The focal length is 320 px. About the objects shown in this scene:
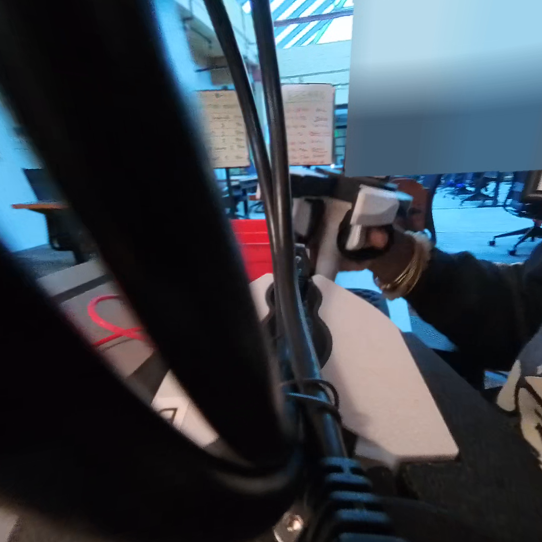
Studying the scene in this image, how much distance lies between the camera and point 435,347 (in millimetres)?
410

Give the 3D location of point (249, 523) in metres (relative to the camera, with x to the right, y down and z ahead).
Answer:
(-0.003, 0.039, 0.046)

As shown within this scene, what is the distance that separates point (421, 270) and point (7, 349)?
0.345m

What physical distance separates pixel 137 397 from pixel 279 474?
2.8 cm

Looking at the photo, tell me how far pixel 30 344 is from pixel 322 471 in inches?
1.89

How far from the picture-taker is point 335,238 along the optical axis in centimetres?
25.5

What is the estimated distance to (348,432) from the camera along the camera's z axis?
63mm

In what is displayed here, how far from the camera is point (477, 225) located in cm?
397.3

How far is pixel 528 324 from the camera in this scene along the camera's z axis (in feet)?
1.079

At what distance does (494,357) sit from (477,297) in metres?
0.082

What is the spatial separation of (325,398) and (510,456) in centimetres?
3.7

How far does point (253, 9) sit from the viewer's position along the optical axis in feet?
0.325

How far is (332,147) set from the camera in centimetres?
153.4

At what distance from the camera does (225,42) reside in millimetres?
102

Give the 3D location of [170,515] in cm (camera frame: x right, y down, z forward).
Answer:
(-1.4, 3.5, 4.4)

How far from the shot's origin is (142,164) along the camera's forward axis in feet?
0.119

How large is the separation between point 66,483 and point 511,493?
6.8 cm

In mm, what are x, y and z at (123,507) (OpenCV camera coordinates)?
(-19, 31, 42)
